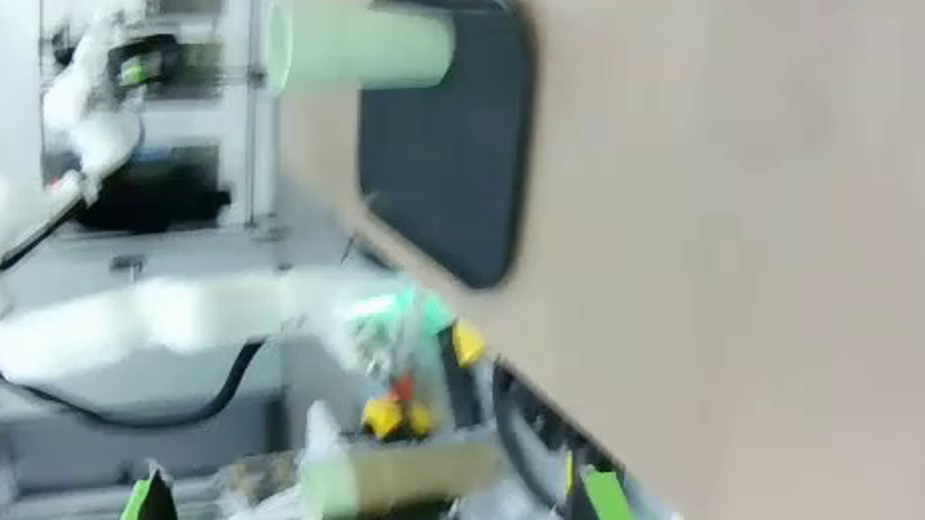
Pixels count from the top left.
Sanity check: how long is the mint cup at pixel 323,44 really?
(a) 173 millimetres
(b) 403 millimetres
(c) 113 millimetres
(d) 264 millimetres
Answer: a
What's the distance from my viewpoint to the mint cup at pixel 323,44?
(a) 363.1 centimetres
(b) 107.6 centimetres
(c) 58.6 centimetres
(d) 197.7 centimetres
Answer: c
